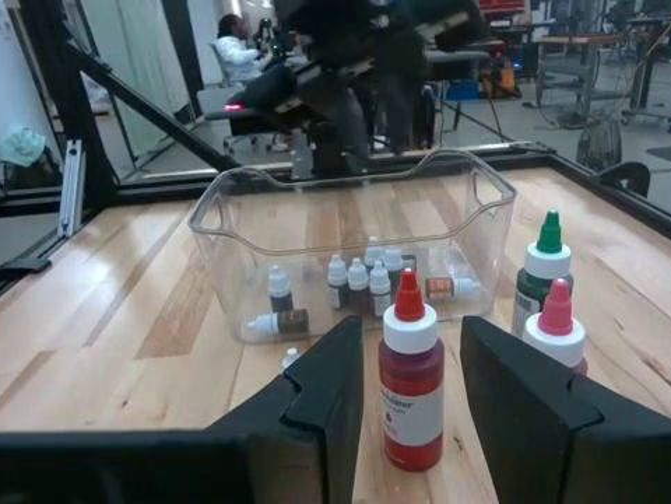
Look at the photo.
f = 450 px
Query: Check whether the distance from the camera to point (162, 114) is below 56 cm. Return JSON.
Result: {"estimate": false}
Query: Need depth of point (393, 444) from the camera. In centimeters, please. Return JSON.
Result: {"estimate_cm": 25}
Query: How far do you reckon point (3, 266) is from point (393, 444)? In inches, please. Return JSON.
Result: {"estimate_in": 21}
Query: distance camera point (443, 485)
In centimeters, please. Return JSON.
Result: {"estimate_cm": 24}
